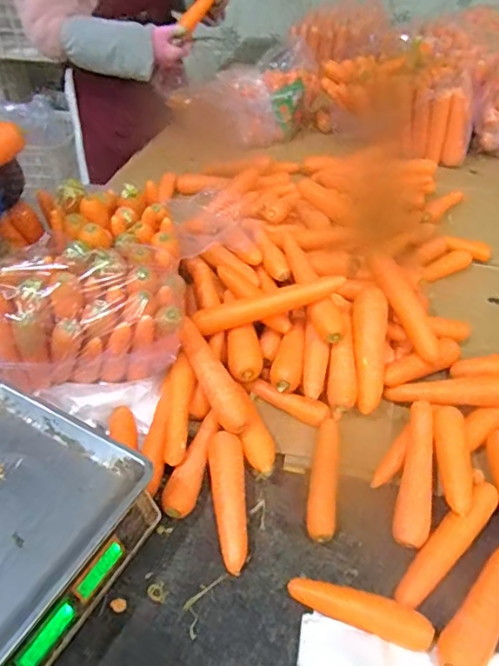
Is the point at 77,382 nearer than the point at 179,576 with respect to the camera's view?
No

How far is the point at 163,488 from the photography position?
60.2 centimetres

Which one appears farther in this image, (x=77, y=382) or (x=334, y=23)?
(x=334, y=23)

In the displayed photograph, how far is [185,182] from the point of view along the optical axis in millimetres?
1121

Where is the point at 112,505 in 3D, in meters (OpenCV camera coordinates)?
(-0.132, 0.166, 0.499)

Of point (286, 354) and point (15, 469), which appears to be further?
point (286, 354)

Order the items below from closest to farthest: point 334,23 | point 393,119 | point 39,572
1. point 39,572
2. point 393,119
3. point 334,23

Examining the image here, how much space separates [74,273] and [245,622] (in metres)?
0.420

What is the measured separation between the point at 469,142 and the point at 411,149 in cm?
11.8

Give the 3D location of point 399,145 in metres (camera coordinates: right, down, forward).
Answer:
(0.334, -0.417, 1.154)

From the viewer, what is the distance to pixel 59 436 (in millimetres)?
562

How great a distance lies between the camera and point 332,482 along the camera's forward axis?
1.949 feet

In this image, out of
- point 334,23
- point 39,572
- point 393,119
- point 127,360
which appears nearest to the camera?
point 39,572

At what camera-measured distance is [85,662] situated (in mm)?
483

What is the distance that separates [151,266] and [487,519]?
0.486 m

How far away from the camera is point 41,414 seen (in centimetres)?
58.5

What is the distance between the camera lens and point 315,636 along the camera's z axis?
47.8cm

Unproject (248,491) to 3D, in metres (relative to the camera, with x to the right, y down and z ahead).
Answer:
(-0.002, 0.187, 0.611)

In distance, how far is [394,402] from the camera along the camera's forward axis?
2.238 feet

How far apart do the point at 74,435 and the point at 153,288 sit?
0.661 feet

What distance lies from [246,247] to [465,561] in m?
0.493

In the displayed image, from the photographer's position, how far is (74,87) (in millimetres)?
1315

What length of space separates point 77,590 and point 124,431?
0.721 feet
